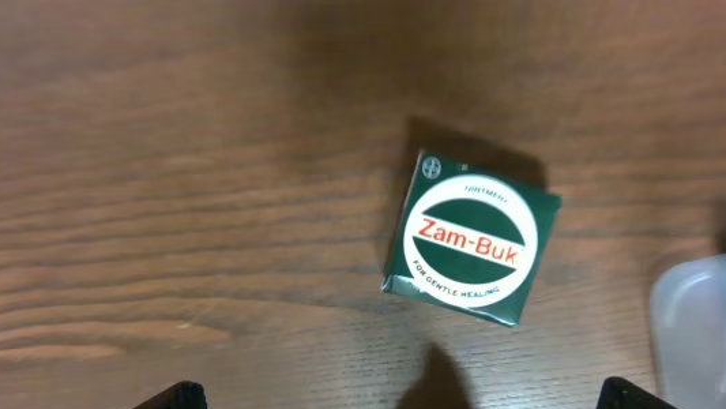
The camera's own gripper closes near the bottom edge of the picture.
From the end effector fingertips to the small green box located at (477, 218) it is 11.0 cm.
